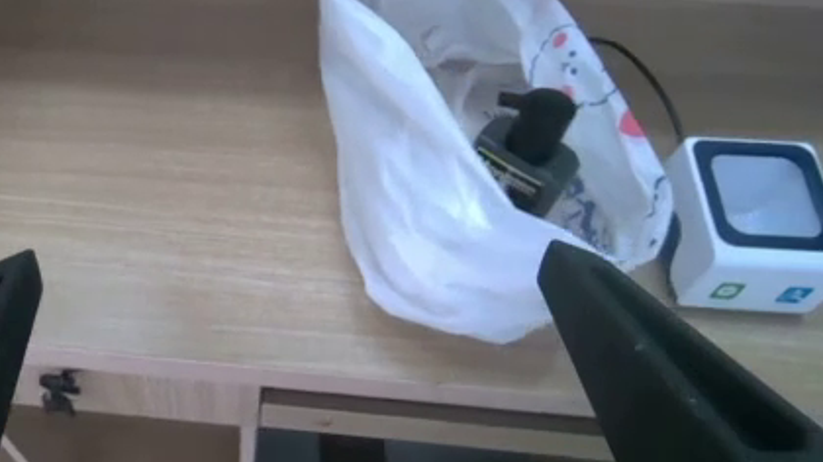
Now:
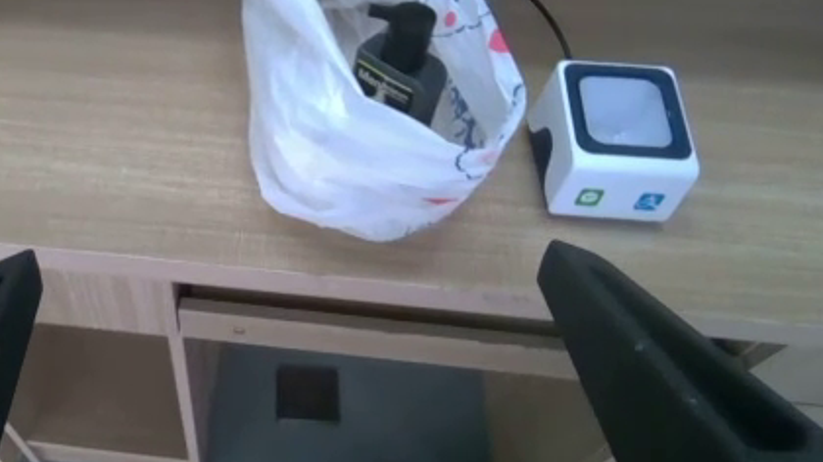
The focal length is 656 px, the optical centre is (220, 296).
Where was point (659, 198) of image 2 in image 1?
[806, 292]
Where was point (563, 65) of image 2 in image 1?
[690, 142]
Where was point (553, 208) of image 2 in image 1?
[683, 300]
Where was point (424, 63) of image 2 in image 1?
[555, 153]
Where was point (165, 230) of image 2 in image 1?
[261, 332]
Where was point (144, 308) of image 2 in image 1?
[225, 406]
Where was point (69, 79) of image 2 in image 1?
[137, 151]
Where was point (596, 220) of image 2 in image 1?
[730, 312]
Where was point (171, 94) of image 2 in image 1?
[249, 169]
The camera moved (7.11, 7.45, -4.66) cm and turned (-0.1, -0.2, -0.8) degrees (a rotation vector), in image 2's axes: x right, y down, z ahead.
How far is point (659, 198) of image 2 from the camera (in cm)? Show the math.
Same point in image 1: (806, 292)
Lens distortion: too large to triangulate
Depth ≈ 48.3 cm
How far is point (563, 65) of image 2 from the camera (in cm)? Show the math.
Same point in image 1: (690, 142)
Lens distortion: too large to triangulate
Depth ≈ 50.7 cm
